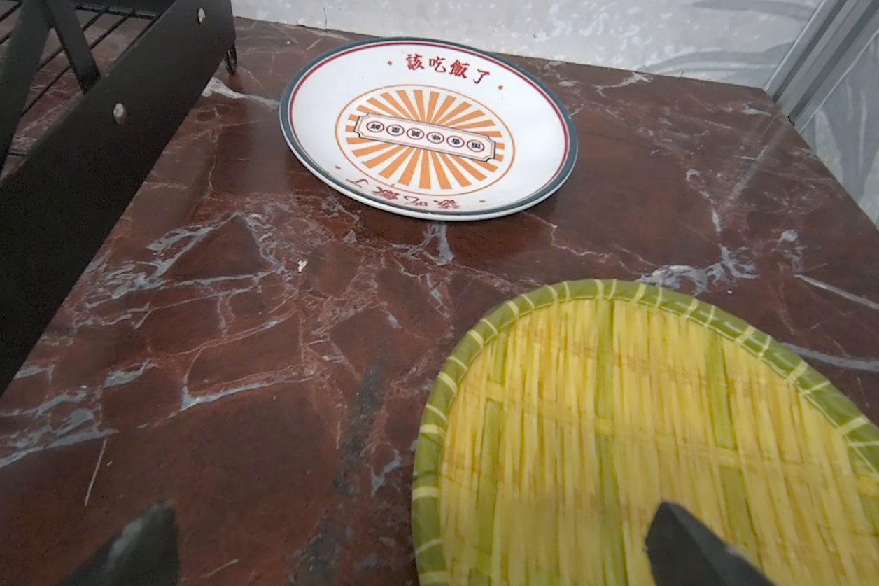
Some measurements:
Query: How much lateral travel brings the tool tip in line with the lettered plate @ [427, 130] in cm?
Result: right: 0.9cm
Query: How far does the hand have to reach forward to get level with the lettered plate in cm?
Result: 24.4cm
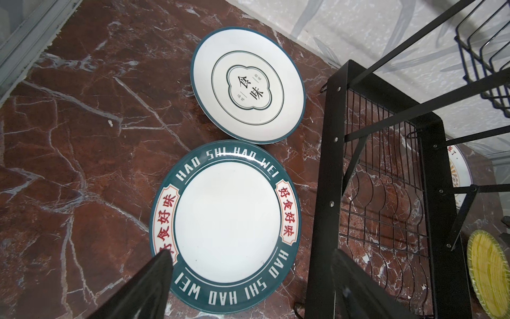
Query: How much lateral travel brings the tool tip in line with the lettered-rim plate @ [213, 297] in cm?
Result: left: 4.7cm
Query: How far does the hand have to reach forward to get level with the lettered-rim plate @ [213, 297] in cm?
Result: 5.6cm
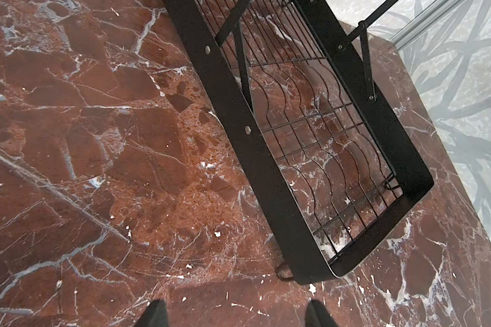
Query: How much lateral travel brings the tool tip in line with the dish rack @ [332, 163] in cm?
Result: right: 13.9cm
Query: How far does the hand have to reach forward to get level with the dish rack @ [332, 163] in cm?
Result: 32.0cm
